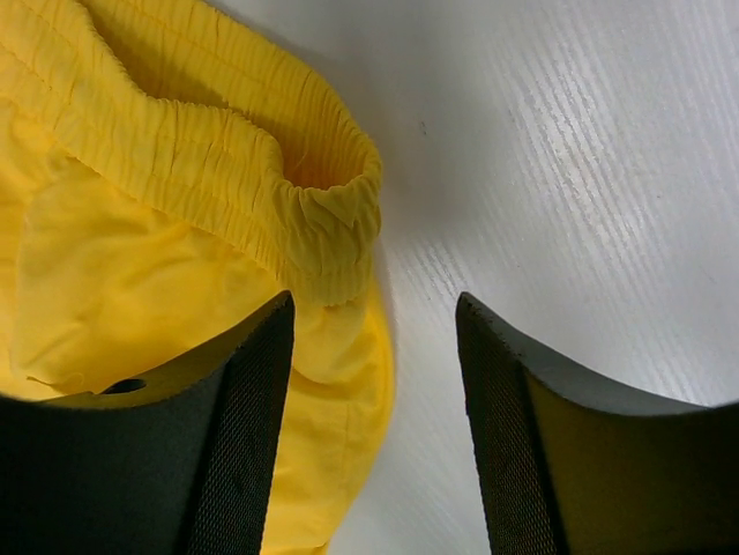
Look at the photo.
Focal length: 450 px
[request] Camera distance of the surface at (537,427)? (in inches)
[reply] Depth: 3.0 inches.
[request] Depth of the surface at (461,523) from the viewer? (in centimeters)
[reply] Approximately 26.4 centimeters.
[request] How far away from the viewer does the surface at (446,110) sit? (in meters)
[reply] About 0.186 meters from the camera.
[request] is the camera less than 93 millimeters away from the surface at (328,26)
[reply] no
